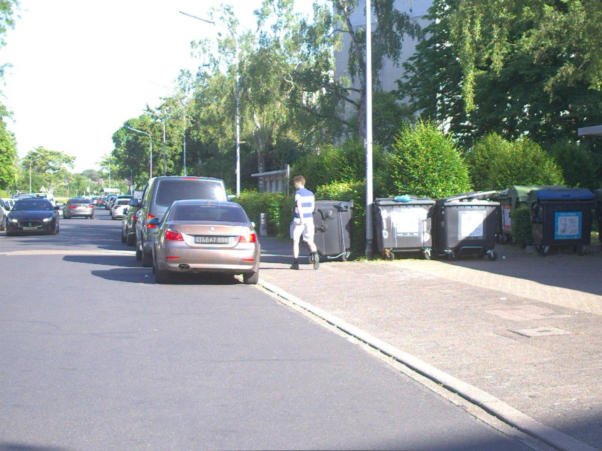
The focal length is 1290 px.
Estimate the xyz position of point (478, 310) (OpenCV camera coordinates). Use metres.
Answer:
(2.31, 1.10, 16.77)

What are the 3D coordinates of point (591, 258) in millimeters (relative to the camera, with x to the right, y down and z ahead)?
(6337, 705, 28076)

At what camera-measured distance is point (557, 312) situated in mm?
16135

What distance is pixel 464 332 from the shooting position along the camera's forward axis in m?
14.6

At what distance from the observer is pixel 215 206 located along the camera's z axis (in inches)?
896

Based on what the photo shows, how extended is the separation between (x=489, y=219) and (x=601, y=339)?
13373 mm

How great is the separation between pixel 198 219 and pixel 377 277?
3.38 metres

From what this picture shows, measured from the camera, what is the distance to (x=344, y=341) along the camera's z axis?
13964 mm

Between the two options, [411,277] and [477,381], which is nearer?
[477,381]

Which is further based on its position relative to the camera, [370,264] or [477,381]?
[370,264]

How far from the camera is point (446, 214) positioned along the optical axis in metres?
26.8

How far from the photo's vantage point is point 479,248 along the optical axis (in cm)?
2682

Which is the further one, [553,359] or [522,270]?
[522,270]

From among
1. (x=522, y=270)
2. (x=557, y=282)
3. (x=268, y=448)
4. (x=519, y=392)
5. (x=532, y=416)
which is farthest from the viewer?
(x=522, y=270)

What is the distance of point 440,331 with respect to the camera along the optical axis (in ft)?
48.4

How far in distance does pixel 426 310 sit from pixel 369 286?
4.43 meters

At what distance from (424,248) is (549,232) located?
3032 mm

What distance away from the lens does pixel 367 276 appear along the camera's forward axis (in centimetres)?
2379

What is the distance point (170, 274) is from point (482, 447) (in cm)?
1455

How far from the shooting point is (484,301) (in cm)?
1793

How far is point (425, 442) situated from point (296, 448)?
2.90ft

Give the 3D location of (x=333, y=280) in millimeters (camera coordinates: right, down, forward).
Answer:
(580, 992, 23342)

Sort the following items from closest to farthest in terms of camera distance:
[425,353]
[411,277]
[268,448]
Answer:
[268,448], [425,353], [411,277]
